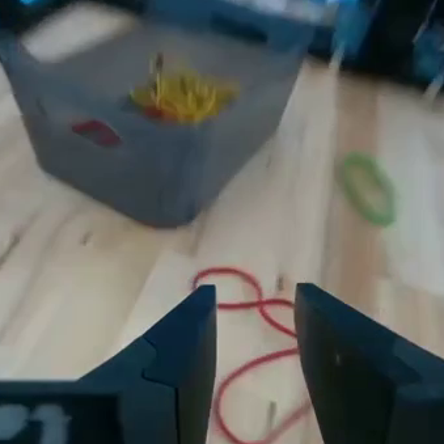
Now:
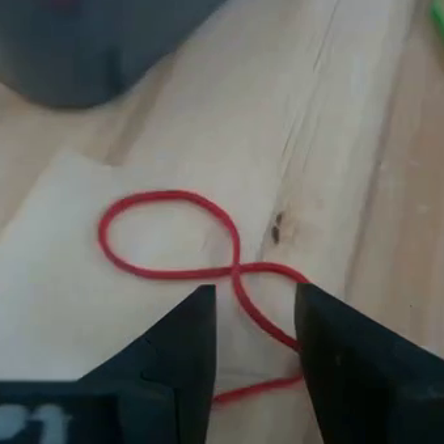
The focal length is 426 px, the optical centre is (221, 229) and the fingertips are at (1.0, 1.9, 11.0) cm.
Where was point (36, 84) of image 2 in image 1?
[149, 215]
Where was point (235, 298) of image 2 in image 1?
[261, 320]
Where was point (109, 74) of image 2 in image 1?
[189, 204]
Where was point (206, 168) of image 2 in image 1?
[239, 256]
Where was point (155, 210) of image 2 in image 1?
[215, 278]
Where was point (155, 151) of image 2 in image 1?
[212, 249]
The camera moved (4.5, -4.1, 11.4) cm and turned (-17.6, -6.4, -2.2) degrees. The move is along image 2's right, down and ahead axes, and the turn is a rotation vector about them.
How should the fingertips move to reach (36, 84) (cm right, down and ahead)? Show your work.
Same point in image 1: (149, 215)
Lens distortion: small
Corrected for the turn = (149, 215) rotated by (17.6, 6.4, 2.2) degrees = (198, 77)
Shift in x = 198 - 36 = 162 px
Pixels from centre = 198 - 221 = -23 px
Depth = (focal length × move right - pixels from centre × move ahead) / shift = (426 × 4.5 - (-23) × 11.4) / 162 = (1917 - (-262.2)) / 162 = 2179.2 / 162 = 13.5 cm
Right of the camera = (x - centre x) × depth / focal length = (36 - 221) × 13.5 / 426 = -5.9 cm
Down from the camera = (y - centre y) × depth / focal length = (84 - 229) × 13.5 / 426 = -4.6 cm
From the fingertips = (right, down, depth) - fingertips = (-5.9, -4.6, 13.5) - (1.0, 1.9, 11.0) = (-6.9, -6.5, 2.5) cm
Between the fingers? no
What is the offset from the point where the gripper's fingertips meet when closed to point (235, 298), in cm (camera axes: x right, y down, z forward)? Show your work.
Same point in image 1: (261, 320)
Lens distortion: small
Corrected for the turn = (261, 320) rotated by (17.6, 6.4, 2.2) degrees = (308, 190)
Shift in y = 190 - 298 = -108 px
Pixels from centre = 190 - 229 = -39 px
Depth = (focal length × move down - pixels from centre × move ahead) / shift = (426 × (-4.1) - (-39) × 11.4) / (-108) = (-1746.6 - (-444.6)) / (-108) = -1302 / (-108) = 12.1 cm
Right of the camera = (x - centre x) × depth / focal length = (235 - 221) × 12.1 / 426 = 0.4 cm
Down from the camera = (y - centre y) × depth / focal length = (298 - 229) × 12.1 / 426 = 2.0 cm
From the fingertips = (right, down, depth) - fingertips = (0.4, 2.0, 12.1) - (1.0, 1.9, 11.0) = (-0.6, 0.1, 1.1) cm
Between the fingers? maybe
